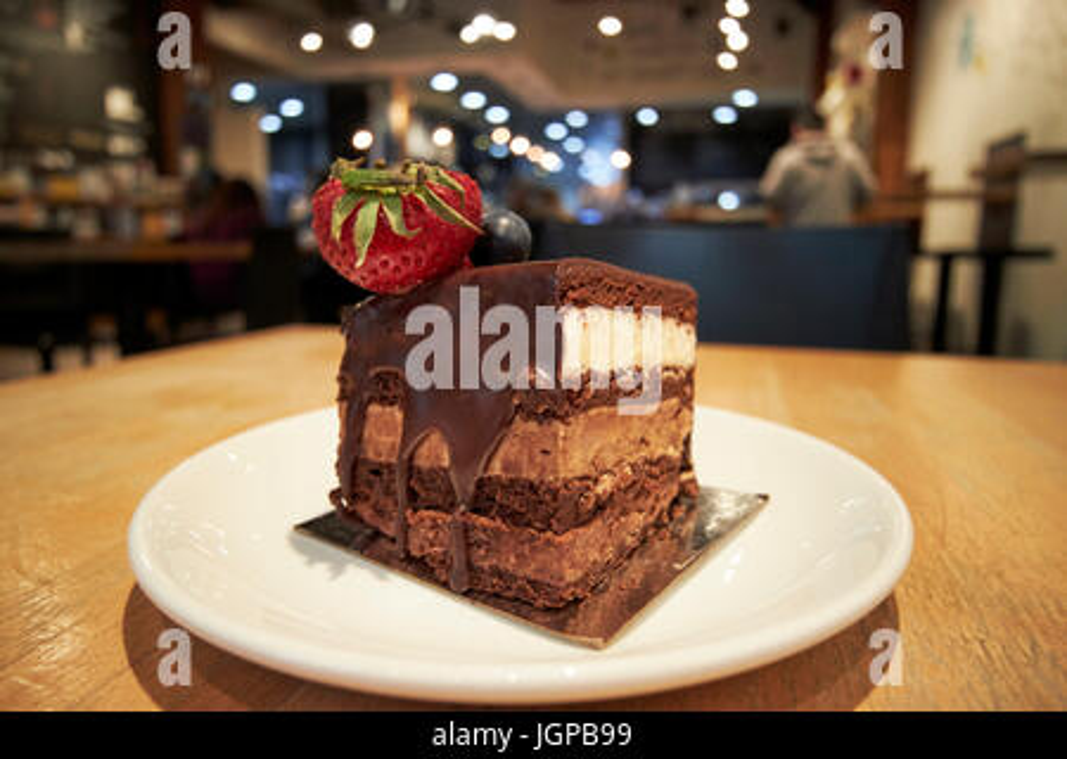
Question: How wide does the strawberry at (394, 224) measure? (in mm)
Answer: 38

